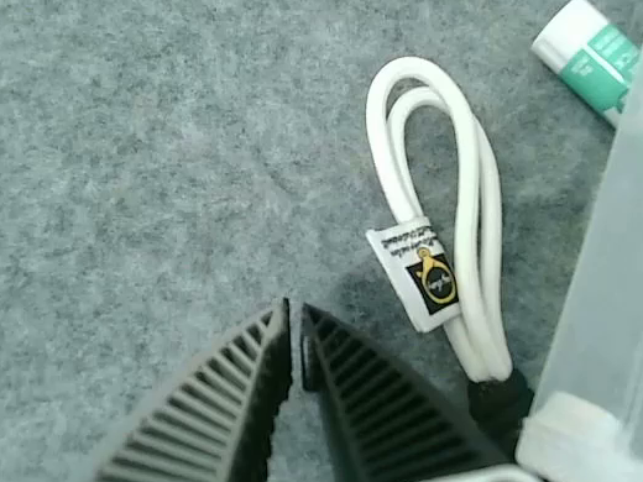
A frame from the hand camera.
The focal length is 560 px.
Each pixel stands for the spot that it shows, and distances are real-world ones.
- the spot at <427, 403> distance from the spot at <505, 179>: 11.8 cm
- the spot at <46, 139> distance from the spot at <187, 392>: 12.6 cm
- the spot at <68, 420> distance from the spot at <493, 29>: 19.1 cm
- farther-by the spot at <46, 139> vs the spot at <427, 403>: 9.6 cm
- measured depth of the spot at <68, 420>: 16.8 cm
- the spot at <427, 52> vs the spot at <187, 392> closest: The spot at <187, 392>
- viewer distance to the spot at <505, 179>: 19.1 cm
